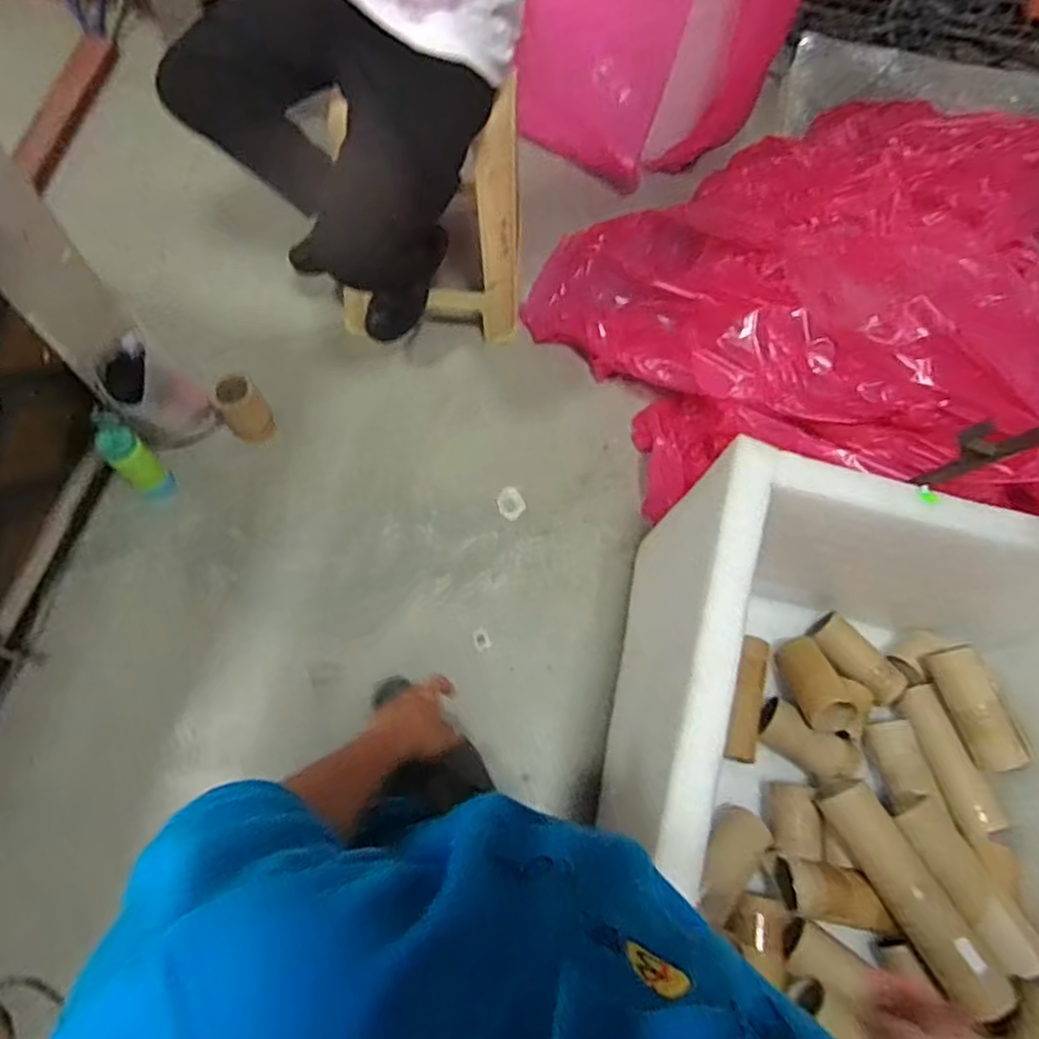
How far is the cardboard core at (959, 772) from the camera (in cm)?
116.7
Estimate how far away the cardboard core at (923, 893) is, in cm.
101.5
